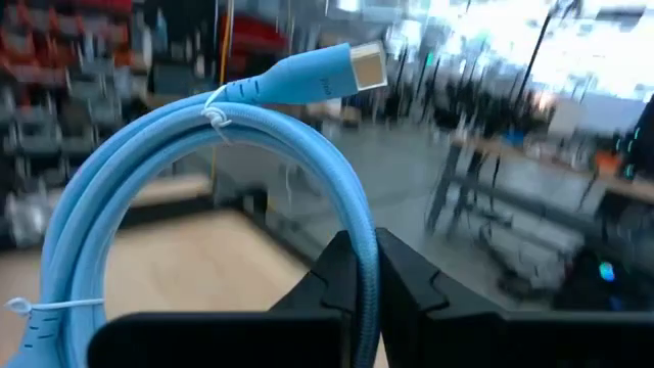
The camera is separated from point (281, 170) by 3.65 metres.
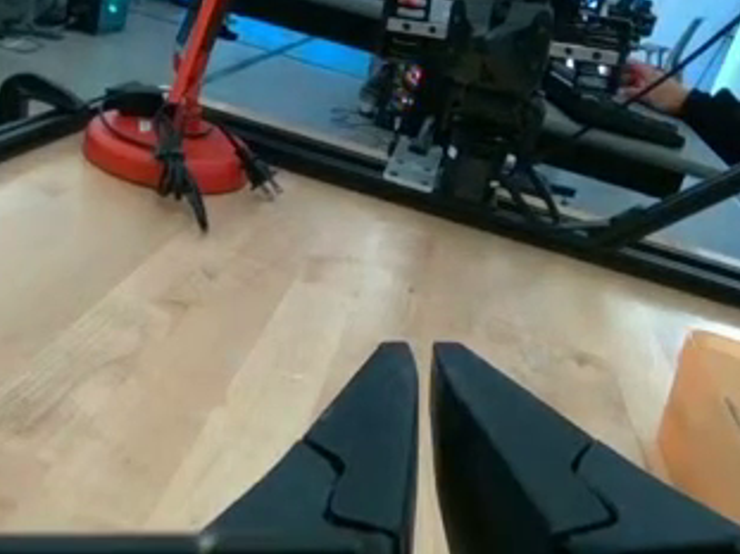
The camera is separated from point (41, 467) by 0.32 metres.
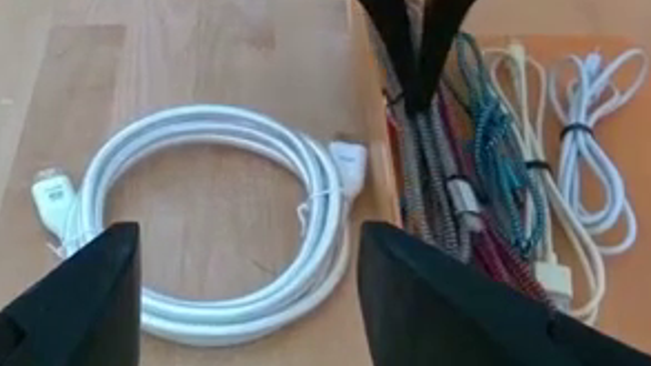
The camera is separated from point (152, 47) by 0.43 metres.
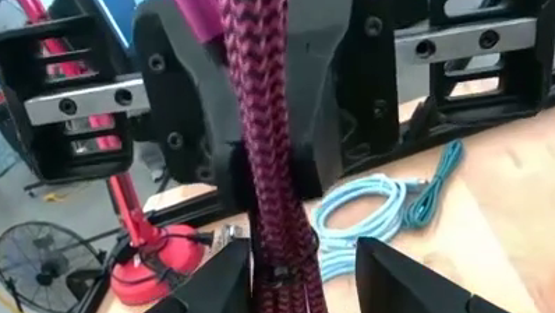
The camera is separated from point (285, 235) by 0.09 metres.
